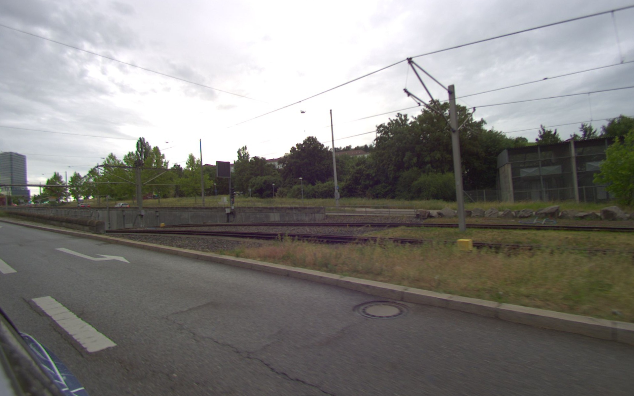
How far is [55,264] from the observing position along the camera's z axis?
26.4 ft

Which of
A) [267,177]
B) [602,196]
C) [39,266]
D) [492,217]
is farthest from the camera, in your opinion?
[267,177]

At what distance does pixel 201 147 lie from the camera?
188 feet

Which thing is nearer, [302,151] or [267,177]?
[302,151]

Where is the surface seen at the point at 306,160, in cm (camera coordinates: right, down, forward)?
(-105, -700, 6478)

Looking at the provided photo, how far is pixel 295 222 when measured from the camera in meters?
28.8

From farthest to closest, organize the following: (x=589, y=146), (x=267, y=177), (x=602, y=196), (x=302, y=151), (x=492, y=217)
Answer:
(x=267, y=177) → (x=302, y=151) → (x=589, y=146) → (x=602, y=196) → (x=492, y=217)

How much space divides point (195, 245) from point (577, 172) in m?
42.6

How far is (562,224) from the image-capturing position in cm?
1671

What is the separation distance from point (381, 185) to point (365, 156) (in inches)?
254

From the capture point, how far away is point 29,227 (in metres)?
21.3

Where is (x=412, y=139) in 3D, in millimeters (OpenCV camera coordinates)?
(14552, -8004, 47513)

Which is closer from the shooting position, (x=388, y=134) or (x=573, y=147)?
(x=573, y=147)

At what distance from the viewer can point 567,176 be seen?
38.9 metres

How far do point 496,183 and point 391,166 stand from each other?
15736 mm

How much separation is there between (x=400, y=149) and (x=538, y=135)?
19980mm

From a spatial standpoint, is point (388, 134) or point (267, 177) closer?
point (388, 134)

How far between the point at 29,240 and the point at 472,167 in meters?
55.9

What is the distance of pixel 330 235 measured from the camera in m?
14.9

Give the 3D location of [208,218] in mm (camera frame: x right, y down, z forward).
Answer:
(-12021, 2508, 38343)

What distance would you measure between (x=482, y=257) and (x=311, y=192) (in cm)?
5191

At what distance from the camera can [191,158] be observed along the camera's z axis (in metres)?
64.1

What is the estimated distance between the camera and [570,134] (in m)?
45.4
